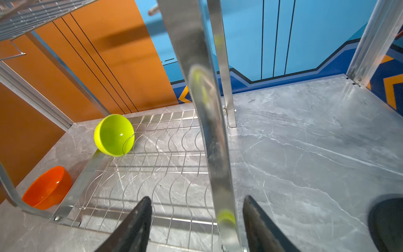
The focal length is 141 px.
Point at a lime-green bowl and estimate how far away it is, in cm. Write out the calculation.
Location: (113, 135)
Edges: (114, 114), (114, 156)
Size in pixels = 156 - 114 = 42 px
Real size ≈ 11.2 cm
Distance = focal length * real size / size in pixels = 141 * 11.2 / 42 = 37.6 cm
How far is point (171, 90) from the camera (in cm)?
56.4
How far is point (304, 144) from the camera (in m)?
0.321
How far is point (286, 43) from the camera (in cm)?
41.5
